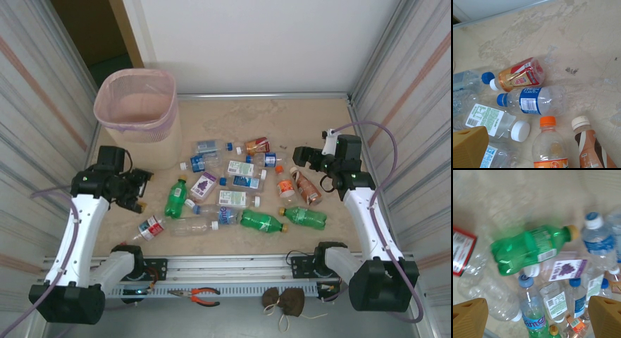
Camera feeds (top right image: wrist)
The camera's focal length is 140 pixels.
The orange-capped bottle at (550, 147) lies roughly 151mm from the fingertips.
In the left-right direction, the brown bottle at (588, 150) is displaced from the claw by 48mm to the right.
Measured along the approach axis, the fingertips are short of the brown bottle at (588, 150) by 72mm.
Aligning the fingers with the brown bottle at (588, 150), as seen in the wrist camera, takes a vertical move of 113mm down.
